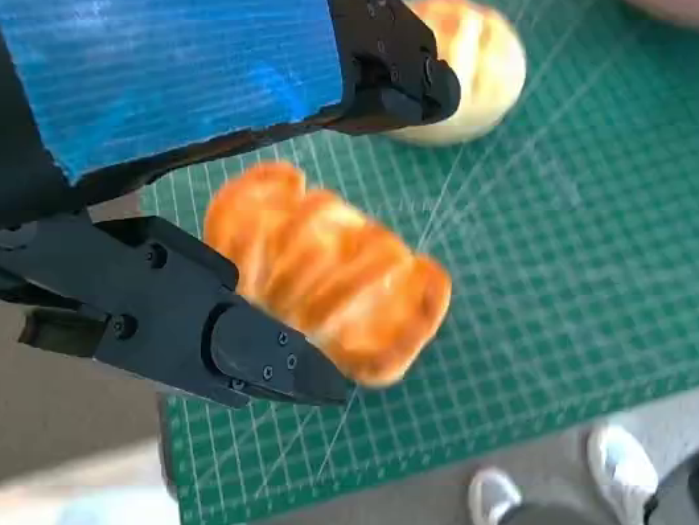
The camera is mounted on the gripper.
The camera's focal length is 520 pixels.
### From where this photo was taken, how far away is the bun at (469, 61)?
about 23.6 centimeters

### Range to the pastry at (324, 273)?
about 18.0 centimeters

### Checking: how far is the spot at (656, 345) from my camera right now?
about 22.4 centimeters

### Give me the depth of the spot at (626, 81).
about 27.4 centimeters

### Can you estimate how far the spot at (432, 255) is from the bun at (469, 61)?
about 9.2 centimeters

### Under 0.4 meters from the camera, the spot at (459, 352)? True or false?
true

